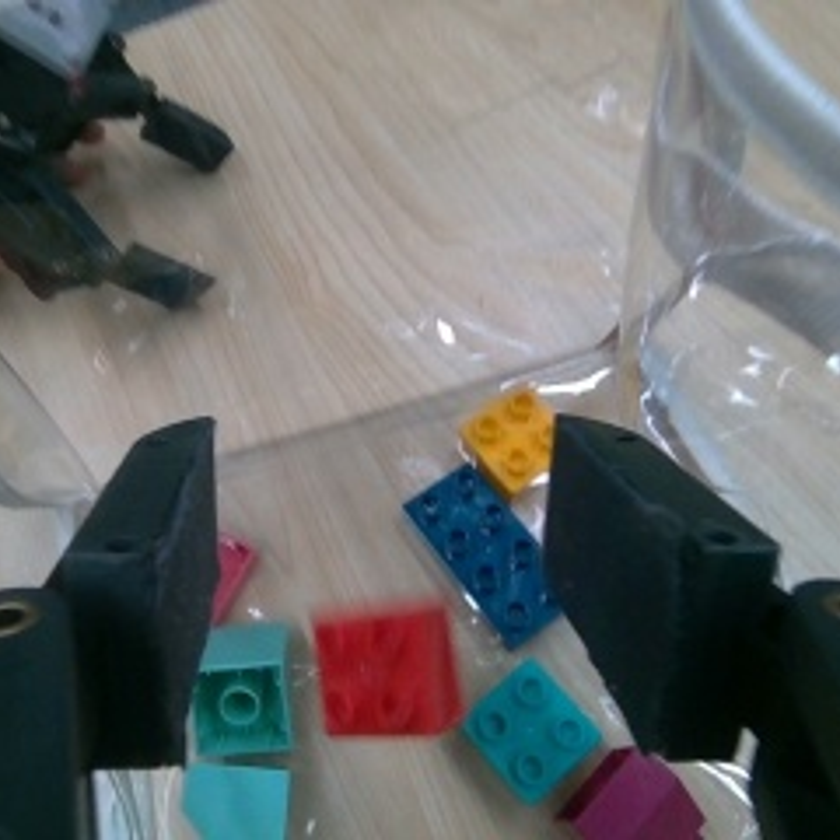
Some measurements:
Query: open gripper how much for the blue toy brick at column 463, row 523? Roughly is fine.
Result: 0.03 m
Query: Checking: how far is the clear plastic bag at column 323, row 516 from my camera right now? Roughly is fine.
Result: 0.29 m
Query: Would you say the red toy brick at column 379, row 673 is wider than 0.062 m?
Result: No
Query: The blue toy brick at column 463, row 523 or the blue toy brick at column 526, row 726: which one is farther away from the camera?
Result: The blue toy brick at column 463, row 523
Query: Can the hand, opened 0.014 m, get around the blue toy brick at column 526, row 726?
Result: No
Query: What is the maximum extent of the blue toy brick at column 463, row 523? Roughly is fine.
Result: 0.06 m
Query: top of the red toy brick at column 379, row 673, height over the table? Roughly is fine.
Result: 0.03 m
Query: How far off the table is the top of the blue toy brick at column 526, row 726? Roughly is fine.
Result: 0.02 m
